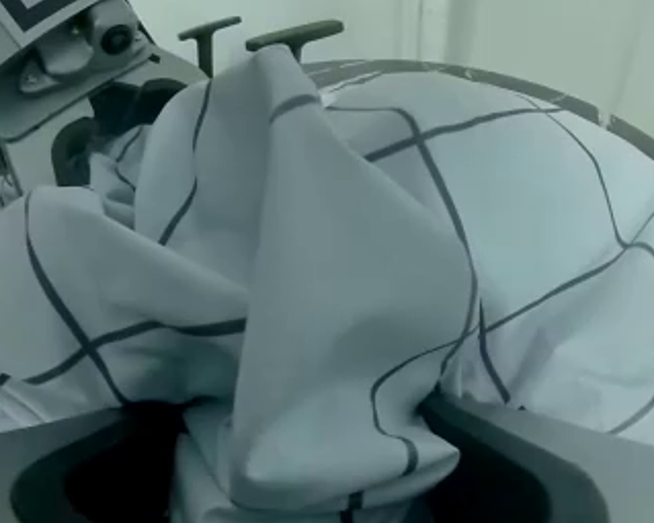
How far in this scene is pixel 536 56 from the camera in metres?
0.662

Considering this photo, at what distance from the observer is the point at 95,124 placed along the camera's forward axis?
4.97 inches

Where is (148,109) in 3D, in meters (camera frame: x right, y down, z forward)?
(-0.112, -0.096, 0.164)

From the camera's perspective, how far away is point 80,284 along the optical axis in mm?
81

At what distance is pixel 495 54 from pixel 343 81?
2.507 ft

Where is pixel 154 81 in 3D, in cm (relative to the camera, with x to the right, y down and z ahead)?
(-10.1, -10.7, 14.9)

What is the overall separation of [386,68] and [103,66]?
1.305 ft

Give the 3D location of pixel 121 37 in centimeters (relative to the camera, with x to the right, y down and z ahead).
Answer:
(-9.8, -10.9, 11.0)

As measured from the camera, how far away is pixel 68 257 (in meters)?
0.081

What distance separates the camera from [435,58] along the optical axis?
87.2cm

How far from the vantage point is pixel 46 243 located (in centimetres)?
8.0

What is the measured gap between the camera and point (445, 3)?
72.8 cm

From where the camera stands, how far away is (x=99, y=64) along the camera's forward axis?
0.114 m

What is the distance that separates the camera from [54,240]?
8.0 centimetres

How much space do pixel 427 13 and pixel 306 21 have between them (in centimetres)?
48.8
